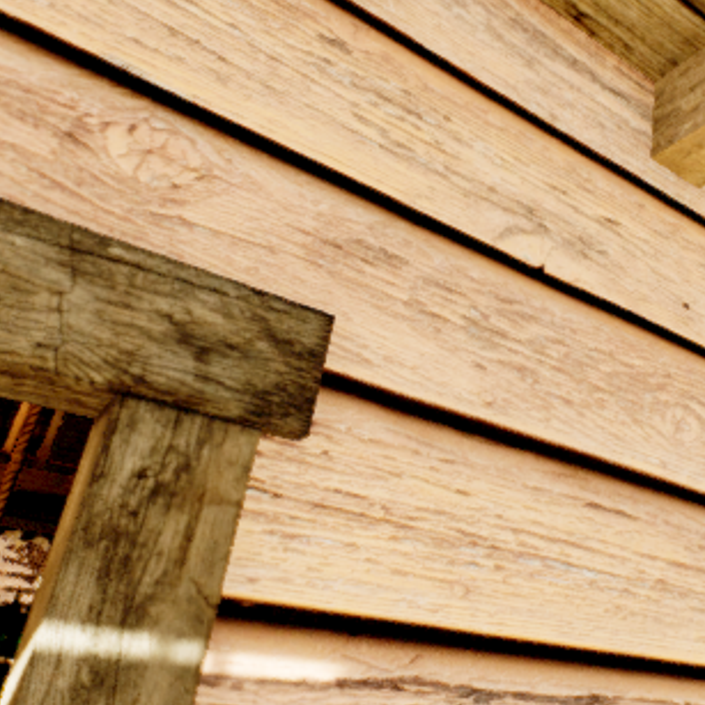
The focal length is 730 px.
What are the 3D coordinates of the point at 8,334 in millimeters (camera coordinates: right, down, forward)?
(-303, -16, 749)

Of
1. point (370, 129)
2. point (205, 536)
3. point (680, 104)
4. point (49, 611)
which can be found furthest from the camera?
point (680, 104)

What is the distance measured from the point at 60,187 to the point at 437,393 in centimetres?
48

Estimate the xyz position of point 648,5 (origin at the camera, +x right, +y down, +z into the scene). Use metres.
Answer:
(0.51, -0.59, 1.19)

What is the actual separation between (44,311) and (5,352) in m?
0.05

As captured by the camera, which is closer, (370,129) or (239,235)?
(239,235)

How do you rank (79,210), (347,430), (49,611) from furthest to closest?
(347,430)
(79,210)
(49,611)

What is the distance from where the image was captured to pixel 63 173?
2.75 feet

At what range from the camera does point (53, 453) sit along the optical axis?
1129cm

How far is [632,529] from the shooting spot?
3.43 ft

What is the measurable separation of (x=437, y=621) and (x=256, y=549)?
240 millimetres

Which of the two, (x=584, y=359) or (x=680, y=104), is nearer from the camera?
(x=584, y=359)

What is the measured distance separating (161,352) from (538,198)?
2.07 feet

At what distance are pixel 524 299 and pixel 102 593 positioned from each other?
66 centimetres

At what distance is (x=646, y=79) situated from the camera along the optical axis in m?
1.33

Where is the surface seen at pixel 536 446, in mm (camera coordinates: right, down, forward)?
(263, 133, 1006)

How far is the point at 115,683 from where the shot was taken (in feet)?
2.35

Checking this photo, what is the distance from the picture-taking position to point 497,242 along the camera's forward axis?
1.07 meters

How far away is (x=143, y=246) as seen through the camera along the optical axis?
0.85 metres

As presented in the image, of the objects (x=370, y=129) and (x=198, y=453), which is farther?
(x=370, y=129)

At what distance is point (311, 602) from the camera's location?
827 millimetres

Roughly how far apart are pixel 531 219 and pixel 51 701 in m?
0.84

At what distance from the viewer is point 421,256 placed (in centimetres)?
100
